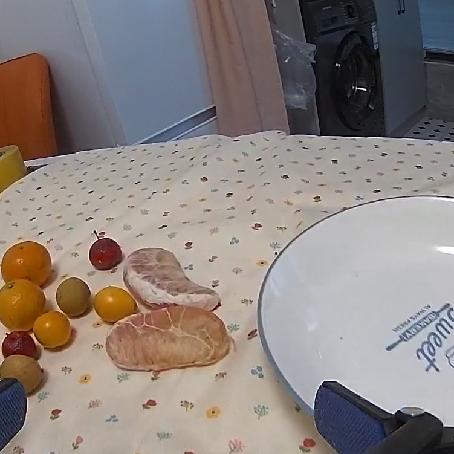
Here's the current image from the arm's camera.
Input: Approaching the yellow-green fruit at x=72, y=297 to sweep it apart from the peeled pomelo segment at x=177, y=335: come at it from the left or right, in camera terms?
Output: right
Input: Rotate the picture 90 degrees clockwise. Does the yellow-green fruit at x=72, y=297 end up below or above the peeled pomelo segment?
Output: above
